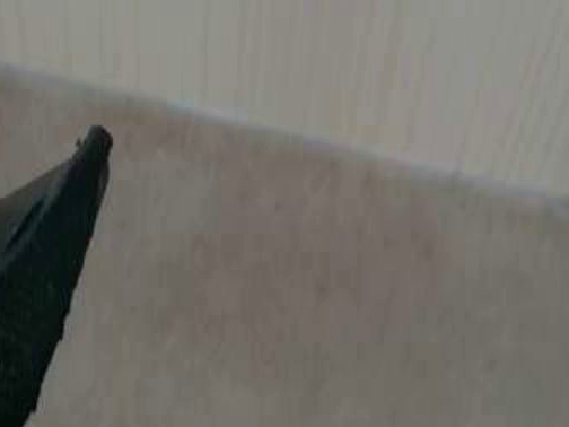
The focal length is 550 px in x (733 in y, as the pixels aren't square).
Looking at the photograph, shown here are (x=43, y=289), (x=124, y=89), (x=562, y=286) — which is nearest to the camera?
(x=43, y=289)

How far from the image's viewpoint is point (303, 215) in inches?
26.94

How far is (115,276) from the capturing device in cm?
58.8

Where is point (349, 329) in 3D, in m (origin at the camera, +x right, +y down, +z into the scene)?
(0.069, 0.090, 0.583)

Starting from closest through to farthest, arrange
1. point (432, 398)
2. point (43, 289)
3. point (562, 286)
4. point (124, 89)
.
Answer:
1. point (43, 289)
2. point (432, 398)
3. point (562, 286)
4. point (124, 89)

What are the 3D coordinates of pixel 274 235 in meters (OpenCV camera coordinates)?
(-0.011, 0.019, 0.655)

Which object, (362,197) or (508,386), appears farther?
(362,197)

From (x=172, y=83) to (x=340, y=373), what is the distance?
40.3cm

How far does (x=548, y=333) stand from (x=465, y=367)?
4.64 inches

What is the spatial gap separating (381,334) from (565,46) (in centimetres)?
38.2

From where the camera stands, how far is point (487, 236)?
0.70 metres

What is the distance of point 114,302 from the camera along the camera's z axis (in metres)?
0.57

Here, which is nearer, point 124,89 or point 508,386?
point 508,386

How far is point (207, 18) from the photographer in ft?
2.38

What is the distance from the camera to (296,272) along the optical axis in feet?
2.04

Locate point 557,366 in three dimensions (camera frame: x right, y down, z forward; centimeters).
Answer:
(29.1, 12.2, 58.3)

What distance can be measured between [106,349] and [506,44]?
0.55m

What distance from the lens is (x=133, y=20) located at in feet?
2.42

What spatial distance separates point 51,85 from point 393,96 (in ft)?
1.58

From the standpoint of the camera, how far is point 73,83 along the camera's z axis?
0.79m

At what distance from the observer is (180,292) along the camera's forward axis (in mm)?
586

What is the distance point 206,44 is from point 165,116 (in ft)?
0.32

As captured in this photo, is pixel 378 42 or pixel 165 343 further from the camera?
pixel 378 42
